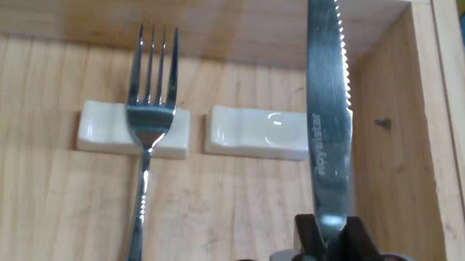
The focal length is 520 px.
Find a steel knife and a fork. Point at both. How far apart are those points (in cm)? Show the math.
Steel knife: at (326, 101), depth ≈ 17.7 cm
Fork: at (146, 153), depth ≈ 35.5 cm
Gap in the image plane ≈ 9.3 cm
Depth gap = 35.5 - 17.7 = 17.8 cm
Distance = √(gap in the image plane² + depth gap²) = √(9.3² + 17.8²) = 20.1 cm
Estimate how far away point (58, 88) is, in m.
0.379
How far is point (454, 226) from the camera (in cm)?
29.3
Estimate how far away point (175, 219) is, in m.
0.355
